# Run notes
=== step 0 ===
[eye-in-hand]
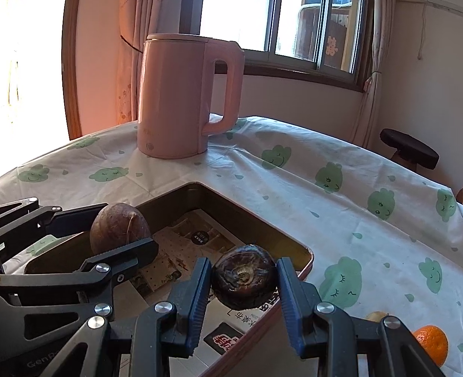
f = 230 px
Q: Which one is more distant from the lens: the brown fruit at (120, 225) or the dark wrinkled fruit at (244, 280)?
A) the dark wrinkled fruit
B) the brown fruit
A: B
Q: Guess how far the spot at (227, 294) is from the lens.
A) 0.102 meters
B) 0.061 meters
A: A
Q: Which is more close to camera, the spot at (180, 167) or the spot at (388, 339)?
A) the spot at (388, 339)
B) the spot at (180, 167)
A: A
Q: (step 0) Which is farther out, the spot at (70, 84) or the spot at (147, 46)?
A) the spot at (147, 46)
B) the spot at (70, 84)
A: B
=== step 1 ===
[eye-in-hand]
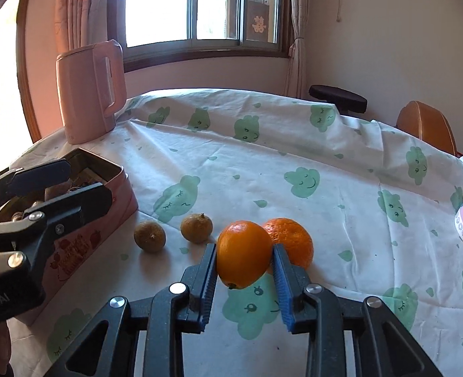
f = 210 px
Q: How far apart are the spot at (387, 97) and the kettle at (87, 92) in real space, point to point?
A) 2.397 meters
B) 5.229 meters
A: A
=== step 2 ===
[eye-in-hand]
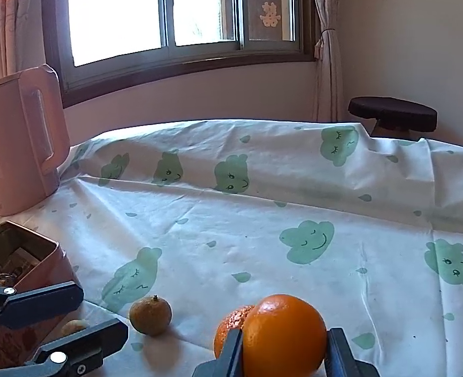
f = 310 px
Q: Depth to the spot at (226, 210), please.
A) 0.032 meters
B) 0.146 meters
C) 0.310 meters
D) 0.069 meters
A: C
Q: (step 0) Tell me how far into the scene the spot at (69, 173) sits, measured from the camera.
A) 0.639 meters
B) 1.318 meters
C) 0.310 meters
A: C
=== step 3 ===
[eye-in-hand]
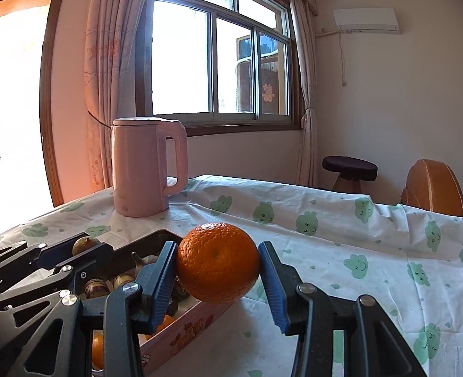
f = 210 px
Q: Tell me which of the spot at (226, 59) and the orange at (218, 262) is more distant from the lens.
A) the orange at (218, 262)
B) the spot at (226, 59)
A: B
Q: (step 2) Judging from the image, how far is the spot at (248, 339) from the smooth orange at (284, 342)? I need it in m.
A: 0.014 meters
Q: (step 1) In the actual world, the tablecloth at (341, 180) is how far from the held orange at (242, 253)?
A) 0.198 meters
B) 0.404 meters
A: A
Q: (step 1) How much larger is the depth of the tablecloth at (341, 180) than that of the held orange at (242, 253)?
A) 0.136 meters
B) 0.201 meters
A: A
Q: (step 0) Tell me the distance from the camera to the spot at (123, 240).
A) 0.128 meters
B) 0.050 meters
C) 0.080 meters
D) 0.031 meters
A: A
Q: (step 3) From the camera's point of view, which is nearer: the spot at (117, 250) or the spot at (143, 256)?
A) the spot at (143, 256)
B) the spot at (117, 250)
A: B
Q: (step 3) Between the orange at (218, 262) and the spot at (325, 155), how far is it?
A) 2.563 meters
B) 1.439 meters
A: A
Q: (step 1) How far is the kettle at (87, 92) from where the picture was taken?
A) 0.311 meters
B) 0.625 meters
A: A
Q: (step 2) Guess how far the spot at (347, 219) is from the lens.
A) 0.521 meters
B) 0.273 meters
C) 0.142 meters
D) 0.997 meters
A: B
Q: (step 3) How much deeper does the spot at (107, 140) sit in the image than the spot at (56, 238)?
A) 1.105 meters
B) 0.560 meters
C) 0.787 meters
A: B
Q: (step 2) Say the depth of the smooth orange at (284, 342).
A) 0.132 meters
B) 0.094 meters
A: B
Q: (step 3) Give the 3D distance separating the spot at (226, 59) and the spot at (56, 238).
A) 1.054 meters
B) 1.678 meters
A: B
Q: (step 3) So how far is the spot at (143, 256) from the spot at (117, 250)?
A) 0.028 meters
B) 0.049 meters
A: B
